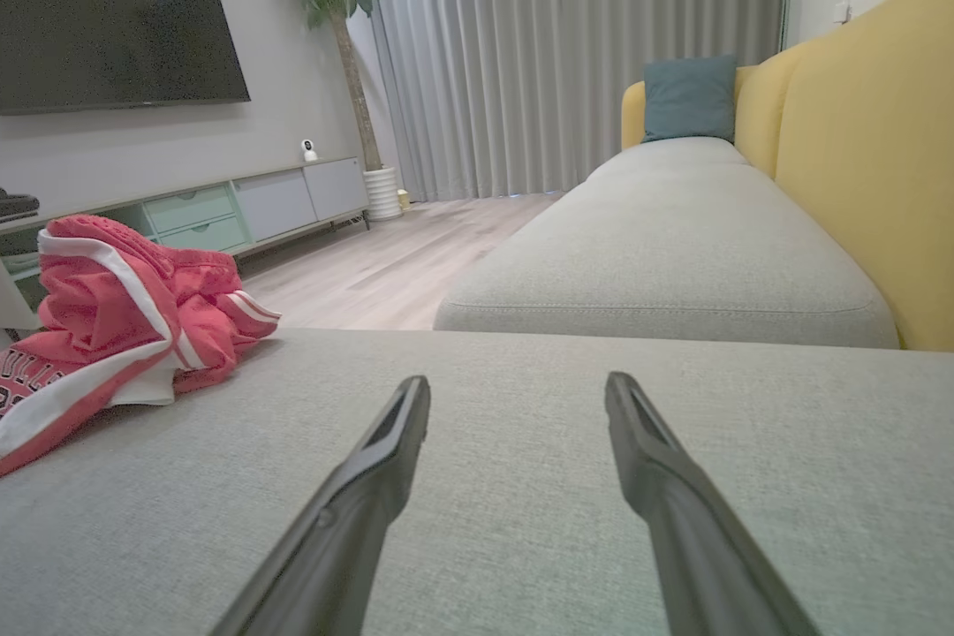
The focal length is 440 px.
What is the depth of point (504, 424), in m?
0.251
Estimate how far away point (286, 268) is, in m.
2.389
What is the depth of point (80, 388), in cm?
30.4
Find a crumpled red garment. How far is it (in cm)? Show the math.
Position in the image: (113, 300)
Opposite edges: (52, 221), (131, 403)
Apparent span = √((131 − 52)² + (403 − 221)²) = 198 px
True span ≈ 14.6 cm
Depth = focal length × true span ÷ apparent span = 440 × 14.6 ÷ 198 = 32.4 cm
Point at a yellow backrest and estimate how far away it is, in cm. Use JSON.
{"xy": [935, 176], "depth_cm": 42.4}
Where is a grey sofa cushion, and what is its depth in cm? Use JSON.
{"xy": [740, 459], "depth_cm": 20.2}
